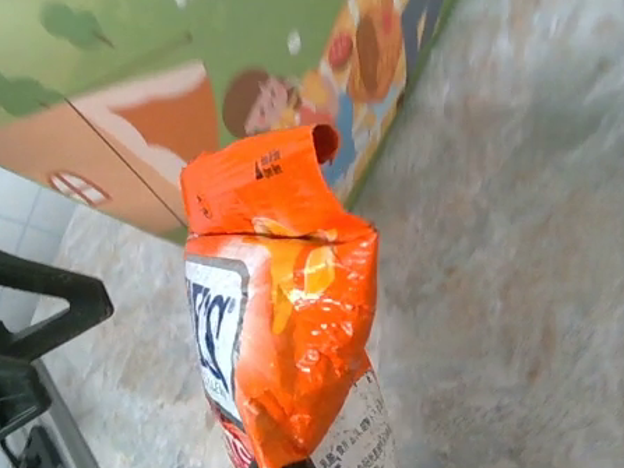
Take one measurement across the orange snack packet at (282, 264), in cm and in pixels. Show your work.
Real span ≈ 5.4 cm
Opposite edges: (262, 134), (311, 452)
Apparent span = √((311 − 262)² + (452 − 134)²) = 322 px
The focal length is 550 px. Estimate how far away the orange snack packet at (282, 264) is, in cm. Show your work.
Distance = focal length × real span ÷ apparent span = 550 × 5.4 ÷ 322 = 9.2 cm
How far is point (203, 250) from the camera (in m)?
0.11
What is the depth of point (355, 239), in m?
0.08
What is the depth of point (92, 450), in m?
0.43
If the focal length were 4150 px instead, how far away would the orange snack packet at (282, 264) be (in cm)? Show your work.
Distance = focal length × real span ÷ apparent span = 4150 × 5.4 ÷ 322 = 69.6 cm
